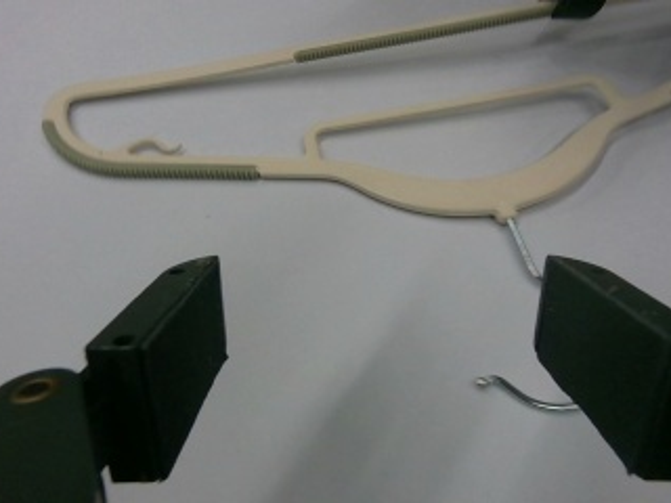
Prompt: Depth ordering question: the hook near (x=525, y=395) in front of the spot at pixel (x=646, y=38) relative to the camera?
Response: yes

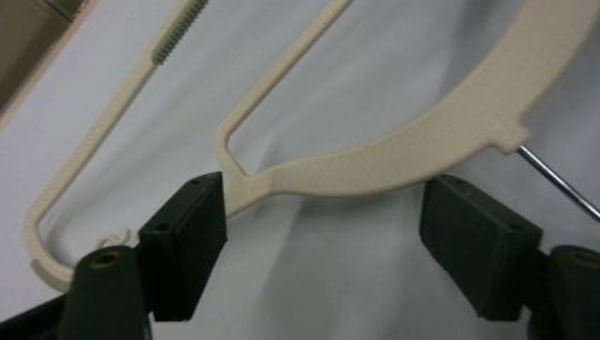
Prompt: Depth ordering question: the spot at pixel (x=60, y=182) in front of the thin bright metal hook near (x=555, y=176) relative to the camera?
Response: no

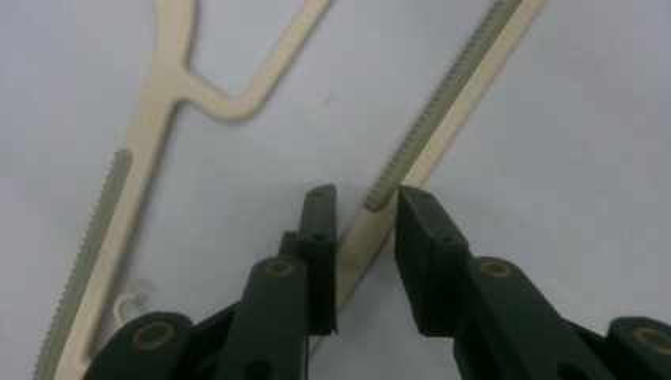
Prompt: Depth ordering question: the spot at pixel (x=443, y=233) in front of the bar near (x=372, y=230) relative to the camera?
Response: yes

